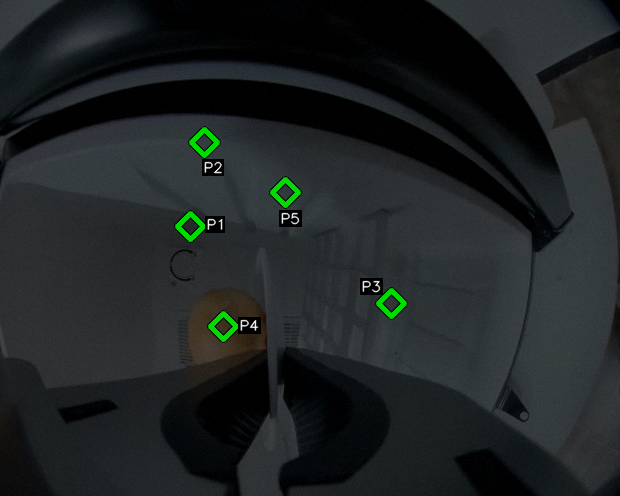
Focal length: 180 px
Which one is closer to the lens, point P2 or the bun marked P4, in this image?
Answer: point P2
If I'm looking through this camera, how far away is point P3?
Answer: 281 millimeters
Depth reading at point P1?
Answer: 210 millimeters
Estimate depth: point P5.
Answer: 89 millimeters
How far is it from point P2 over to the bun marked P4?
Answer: 101 millimeters
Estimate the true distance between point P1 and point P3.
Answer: 324 millimeters
